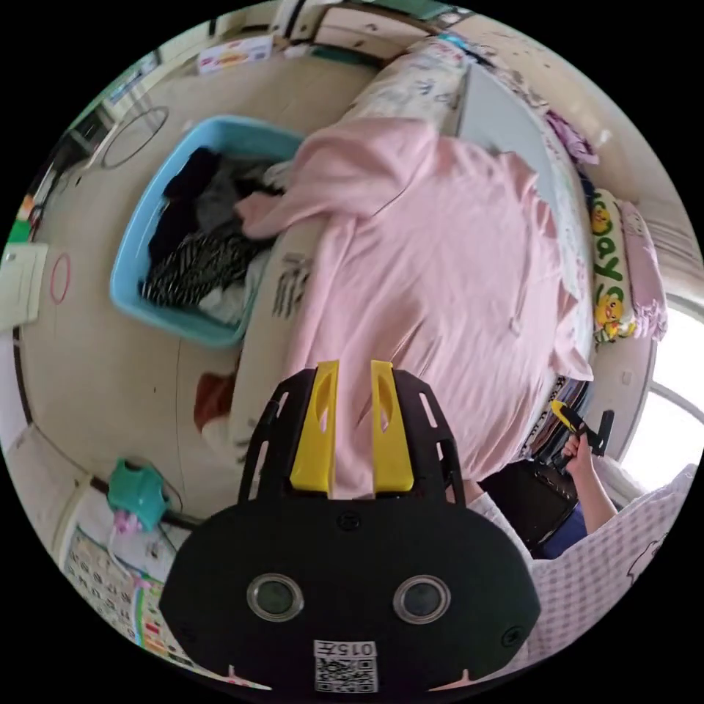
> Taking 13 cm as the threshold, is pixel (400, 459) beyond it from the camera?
no
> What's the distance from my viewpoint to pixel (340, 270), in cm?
22.2
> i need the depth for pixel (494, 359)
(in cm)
33.5
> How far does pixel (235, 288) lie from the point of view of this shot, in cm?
45.3
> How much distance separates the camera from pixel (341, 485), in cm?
28.7
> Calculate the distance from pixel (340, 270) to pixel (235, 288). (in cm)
37.8
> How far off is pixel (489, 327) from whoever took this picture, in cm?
31.1
